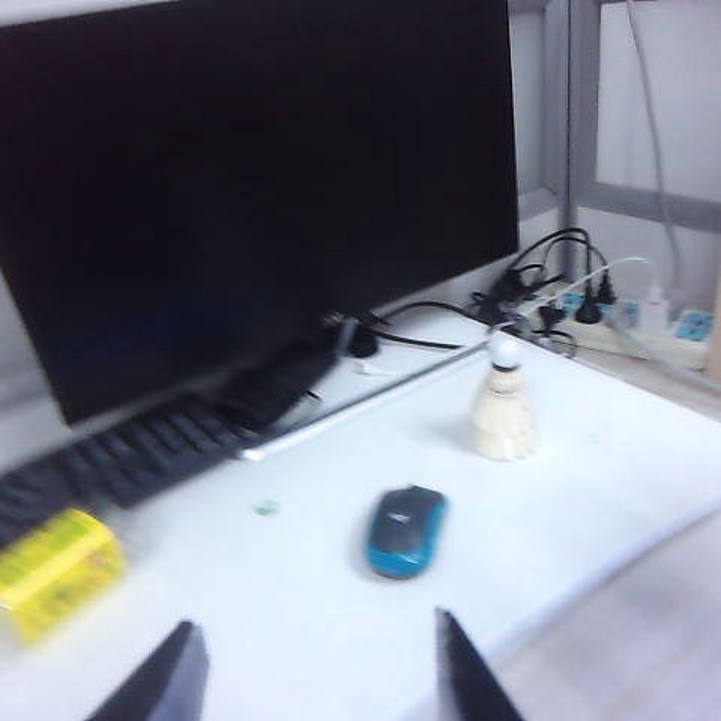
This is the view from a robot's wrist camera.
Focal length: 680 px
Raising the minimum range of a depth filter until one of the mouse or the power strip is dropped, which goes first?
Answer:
the mouse
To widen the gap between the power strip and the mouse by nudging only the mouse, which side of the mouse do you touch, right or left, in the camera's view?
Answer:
right
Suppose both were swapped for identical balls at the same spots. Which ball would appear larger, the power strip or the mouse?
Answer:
the mouse
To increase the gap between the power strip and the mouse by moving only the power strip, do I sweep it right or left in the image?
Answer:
right
